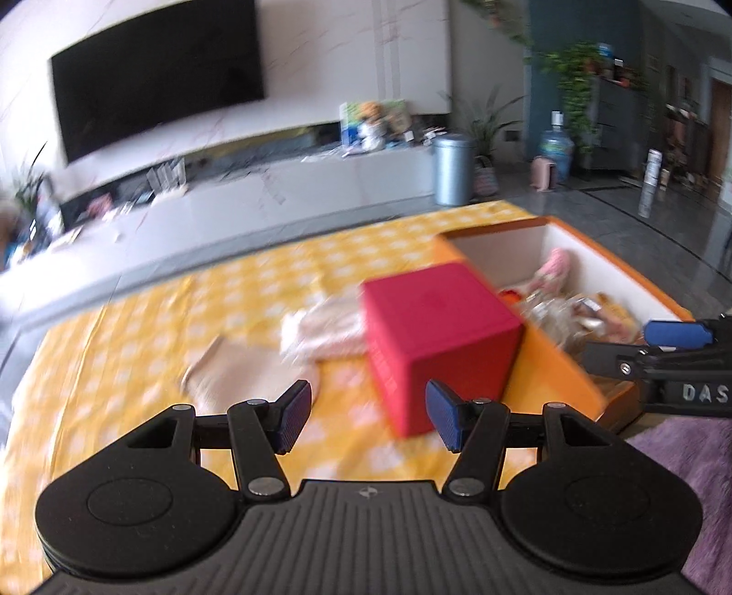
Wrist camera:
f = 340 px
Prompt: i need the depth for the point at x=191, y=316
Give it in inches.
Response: Roughly 19.1 inches.

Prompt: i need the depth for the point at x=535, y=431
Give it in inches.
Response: Roughly 3.3 inches.

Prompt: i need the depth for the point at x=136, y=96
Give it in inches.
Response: Roughly 46.1 inches.

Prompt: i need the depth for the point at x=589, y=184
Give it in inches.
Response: Roughly 88.1 inches.

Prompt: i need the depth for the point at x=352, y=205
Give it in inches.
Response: Roughly 72.0 inches.

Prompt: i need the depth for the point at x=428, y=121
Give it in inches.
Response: Roughly 76.6 inches.

